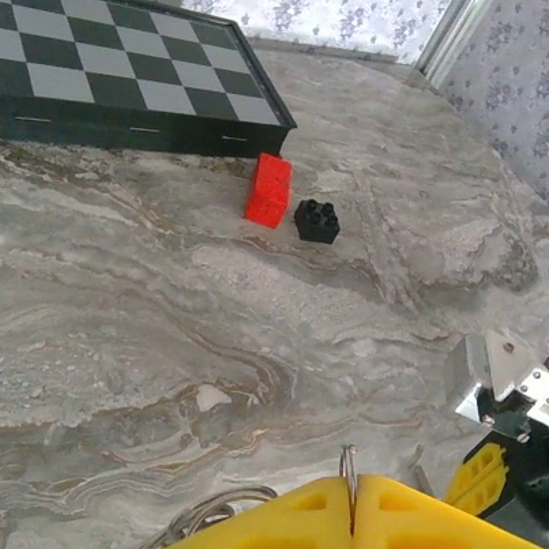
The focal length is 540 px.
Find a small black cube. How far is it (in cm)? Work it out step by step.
Location: (315, 218)
Opposite edges: (295, 218), (338, 223)
Span in the image = sqrt((338 - 295)**2 + (223 - 218)**2) = 43 px
Actual span ~ 3.8 cm
Depth = focal length * actual span / span in the image = 540 * 3.8 / 43 = 47.7 cm
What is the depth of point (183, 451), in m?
0.31
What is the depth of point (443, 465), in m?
0.38
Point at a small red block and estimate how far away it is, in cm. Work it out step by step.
Location: (270, 184)
Opposite edges: (251, 185), (288, 196)
Span in the image = sqrt((288 - 251)**2 + (196 - 185)**2) = 39 px
Actual span ~ 3.1 cm
Depth = focal length * actual span / span in the image = 540 * 3.1 / 39 = 42.9 cm
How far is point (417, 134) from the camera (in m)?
0.70
